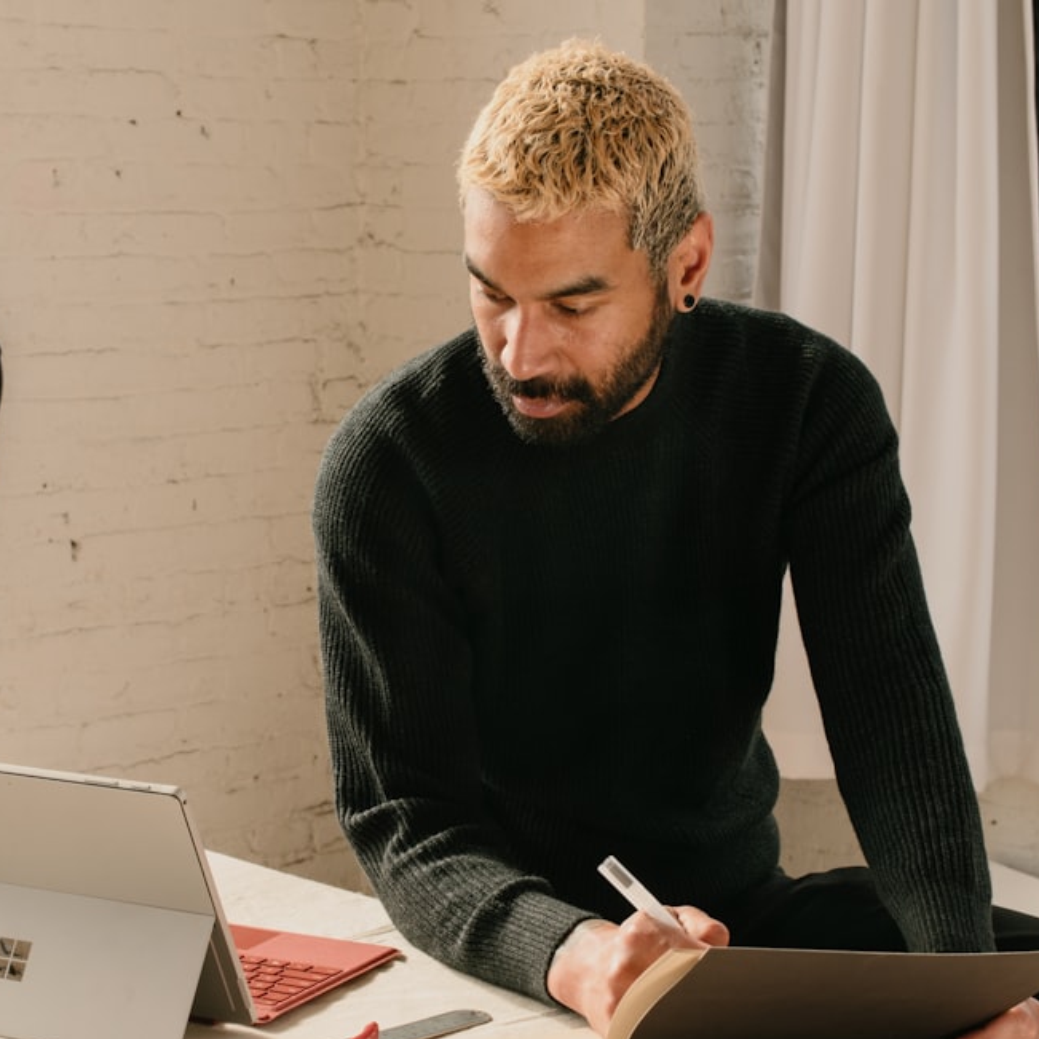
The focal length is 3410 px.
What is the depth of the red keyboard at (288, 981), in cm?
254.6
